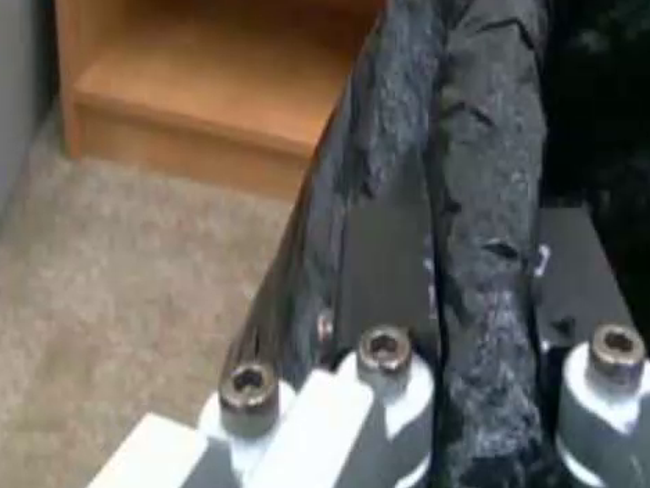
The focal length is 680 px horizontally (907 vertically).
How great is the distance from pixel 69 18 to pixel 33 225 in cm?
15.7

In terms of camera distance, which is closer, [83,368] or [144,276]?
[83,368]

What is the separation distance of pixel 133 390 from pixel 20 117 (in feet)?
0.871

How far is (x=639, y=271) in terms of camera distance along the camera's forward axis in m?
0.216

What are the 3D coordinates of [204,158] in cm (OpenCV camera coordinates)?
(-12.8, -7.1, 75.0)

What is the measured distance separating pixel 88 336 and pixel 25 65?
23.2 centimetres

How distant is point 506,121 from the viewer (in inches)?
4.64

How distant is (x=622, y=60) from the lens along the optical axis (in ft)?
0.602

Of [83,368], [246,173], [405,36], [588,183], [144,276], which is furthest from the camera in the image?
[246,173]

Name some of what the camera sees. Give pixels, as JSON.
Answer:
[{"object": "black liner", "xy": [480, 253]}]

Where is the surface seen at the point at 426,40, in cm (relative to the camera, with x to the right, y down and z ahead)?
(2.2, -3.3, 14.3)

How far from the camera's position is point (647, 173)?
0.206 m

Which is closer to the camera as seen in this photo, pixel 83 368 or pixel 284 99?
pixel 83 368

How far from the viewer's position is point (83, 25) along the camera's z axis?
0.723m

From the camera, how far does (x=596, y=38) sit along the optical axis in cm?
17.7

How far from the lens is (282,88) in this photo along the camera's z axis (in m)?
0.785

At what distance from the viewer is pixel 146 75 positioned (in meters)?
0.765
